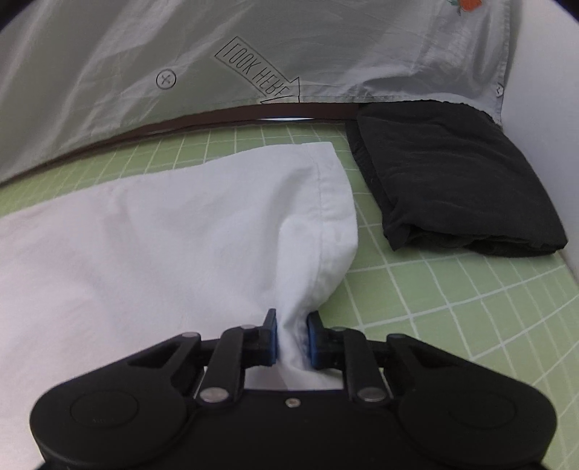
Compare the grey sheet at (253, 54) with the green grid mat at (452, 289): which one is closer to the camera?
the green grid mat

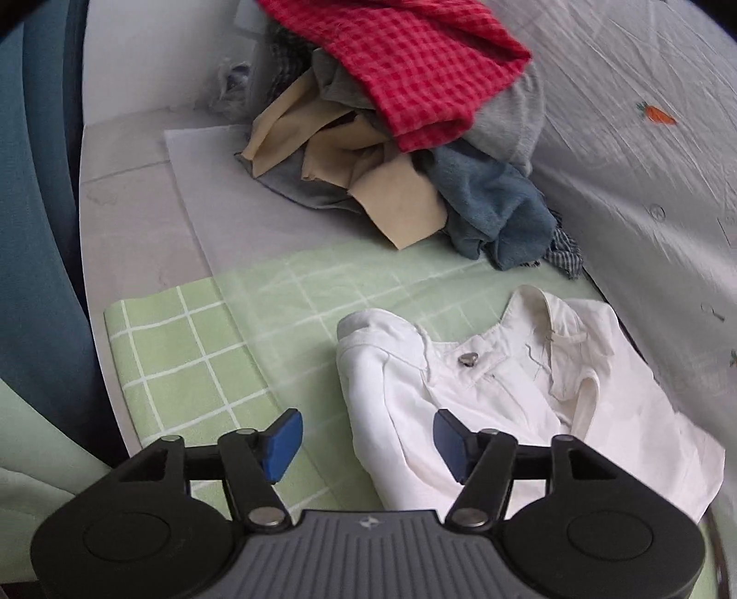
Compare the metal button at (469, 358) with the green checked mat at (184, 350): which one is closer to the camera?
the green checked mat

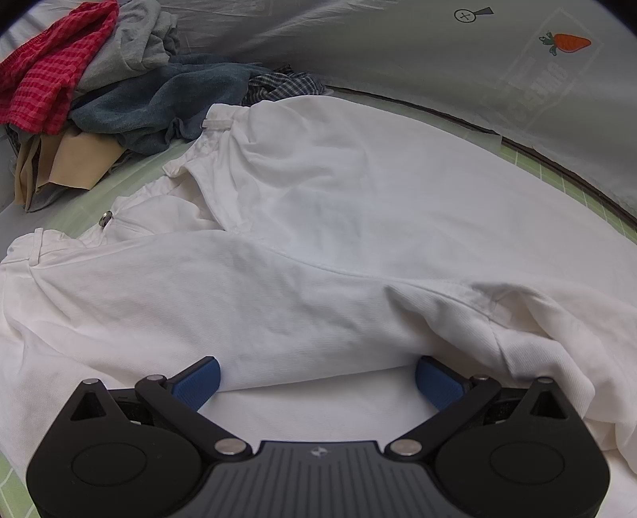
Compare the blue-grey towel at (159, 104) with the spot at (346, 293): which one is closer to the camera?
the spot at (346, 293)

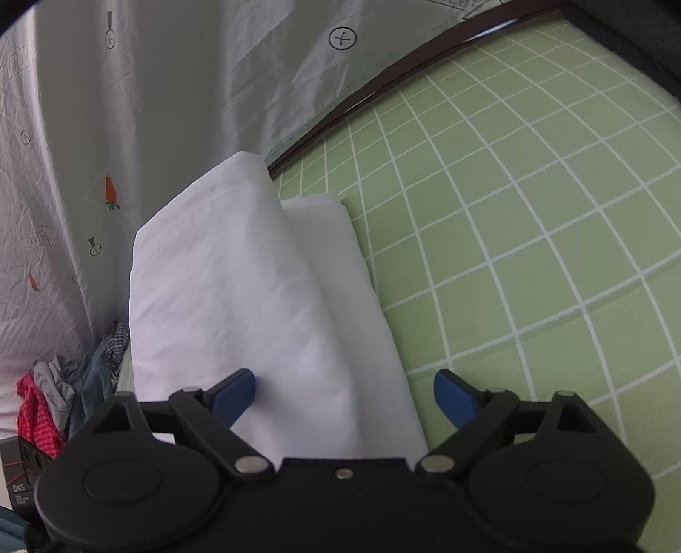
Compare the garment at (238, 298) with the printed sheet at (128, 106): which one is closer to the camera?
the garment

